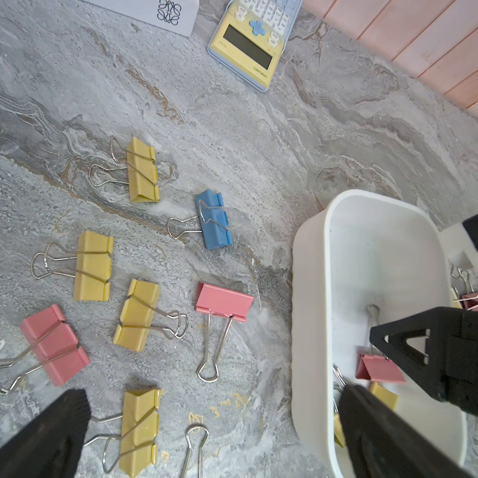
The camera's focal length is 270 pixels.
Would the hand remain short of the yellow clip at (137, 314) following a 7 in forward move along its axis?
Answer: No
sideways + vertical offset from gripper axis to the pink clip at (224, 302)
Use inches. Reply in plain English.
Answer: Aligning the claw with the pink clip at (224, 302) in gripper coordinates takes 0.4 in to the right and 2.6 in down.
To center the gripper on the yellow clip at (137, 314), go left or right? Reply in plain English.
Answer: To reach the yellow clip at (137, 314), the hand has to go left.
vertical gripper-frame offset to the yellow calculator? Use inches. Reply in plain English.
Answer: To bring the jaws onto the yellow calculator vertically in the wrist view, the gripper should travel 5.6 in up.
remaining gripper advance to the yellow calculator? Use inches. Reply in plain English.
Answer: Only counting the approach direction, the yellow calculator is forward of the fingertip plane by 12.0 in.
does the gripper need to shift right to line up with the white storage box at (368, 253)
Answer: Yes
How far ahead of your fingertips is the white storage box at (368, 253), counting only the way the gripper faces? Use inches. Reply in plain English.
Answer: In the gripper's forward direction, the gap from the tips to the white storage box at (368, 253) measures 8.9 in.
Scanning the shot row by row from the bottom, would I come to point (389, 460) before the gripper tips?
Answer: Yes.
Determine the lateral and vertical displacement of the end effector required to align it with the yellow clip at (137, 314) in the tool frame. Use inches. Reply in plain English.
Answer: The alignment correction needed for the yellow clip at (137, 314) in the gripper frame is 2.4 in to the left and 2.2 in down.
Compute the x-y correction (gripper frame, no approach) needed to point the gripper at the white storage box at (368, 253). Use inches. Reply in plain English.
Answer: The alignment correction needed for the white storage box at (368, 253) in the gripper's frame is 7.5 in to the right and 2.7 in down.
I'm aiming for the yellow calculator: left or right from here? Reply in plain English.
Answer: For alignment with the yellow calculator, the direction of travel is right.
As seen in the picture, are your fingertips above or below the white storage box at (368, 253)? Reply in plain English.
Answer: The fingertips appear below the white storage box at (368, 253) in the picture.
